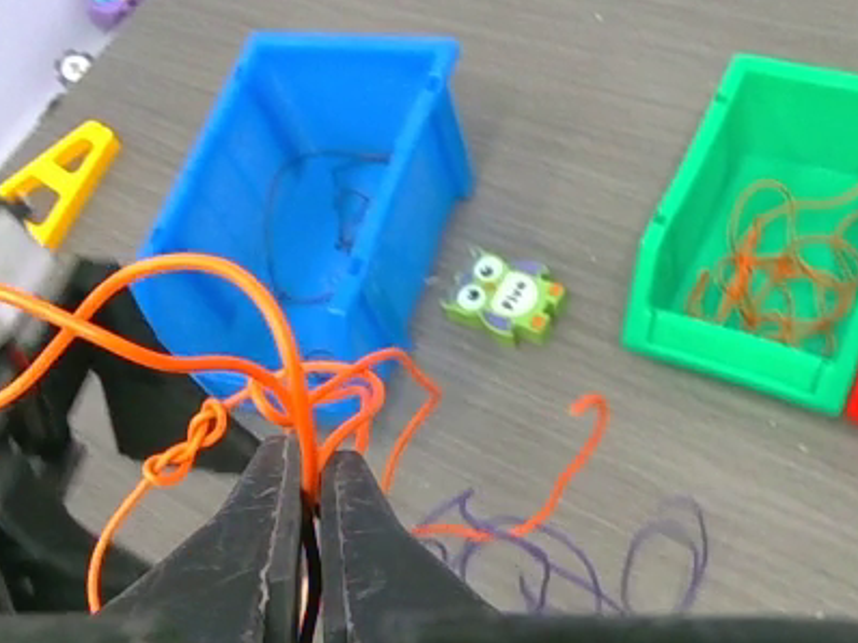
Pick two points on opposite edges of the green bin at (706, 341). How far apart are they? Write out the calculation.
Physical size ≈ 18.7 cm
Edges: (720, 378), (842, 71)
Size in pixels = √((842 - 720)² + (378 - 71)²) = 330 px
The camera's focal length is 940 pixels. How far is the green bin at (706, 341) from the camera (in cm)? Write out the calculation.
Depth = focal length × physical size / size in pixels = 940 × 18.7 / 330 = 53.3 cm
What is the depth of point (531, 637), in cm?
3.4
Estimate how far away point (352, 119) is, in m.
0.67
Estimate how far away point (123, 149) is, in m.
0.80
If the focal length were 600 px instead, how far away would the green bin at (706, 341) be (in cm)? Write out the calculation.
Depth = focal length × physical size / size in pixels = 600 × 18.7 / 330 = 34.0 cm
